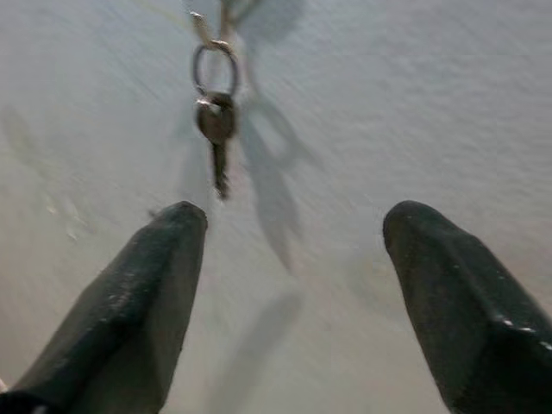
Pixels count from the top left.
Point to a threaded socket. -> I can't tell, because I don't see any threaded socket.
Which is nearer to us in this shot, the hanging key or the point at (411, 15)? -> The point at (411, 15).
